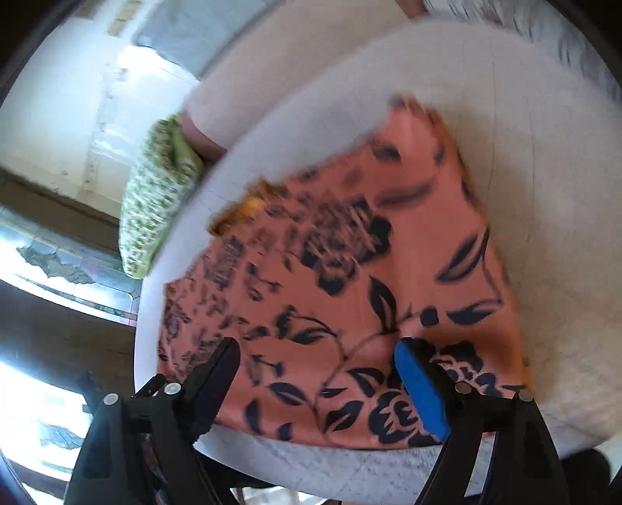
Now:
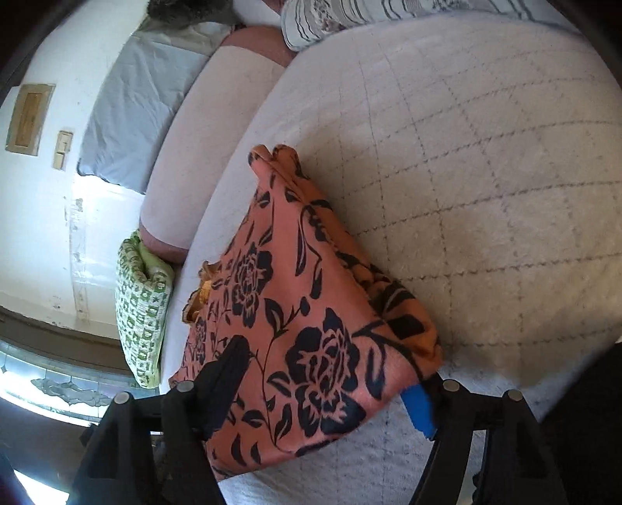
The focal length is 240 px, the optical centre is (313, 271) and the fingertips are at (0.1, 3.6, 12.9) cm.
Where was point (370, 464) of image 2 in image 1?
[402, 467]
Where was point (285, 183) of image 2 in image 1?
[460, 171]
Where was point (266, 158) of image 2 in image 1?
[422, 117]
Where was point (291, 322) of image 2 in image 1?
[404, 323]
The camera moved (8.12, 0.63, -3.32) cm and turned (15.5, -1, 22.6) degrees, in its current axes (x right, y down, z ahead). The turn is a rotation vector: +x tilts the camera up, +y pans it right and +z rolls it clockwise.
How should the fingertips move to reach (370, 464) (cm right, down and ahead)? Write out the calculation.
Match in image 1: (402, 467)
Lens distortion: too large to triangulate
Depth: about 11.1 cm
Right of the camera: about 3.6 cm
Down from the camera: about 12.1 cm
Offset = (right, down, depth) - fingertips = (3.6, 12.1, 11.1) - (0.1, 3.6, 12.9) = (3.5, 8.5, -1.8) cm
Would the fingertips close on that exact spot? no
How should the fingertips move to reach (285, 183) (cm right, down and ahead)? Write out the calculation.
Match in image 1: (460, 171)
Lens distortion: too large to triangulate
Depth: about 16.4 cm
Right of the camera: about -2.0 cm
Down from the camera: about -6.4 cm
Offset = (right, down, depth) - fingertips = (-2.0, -6.4, 16.4) - (0.1, 3.6, 12.9) = (-2.1, -10.0, 3.5) cm
Would the fingertips close on that exact spot? no
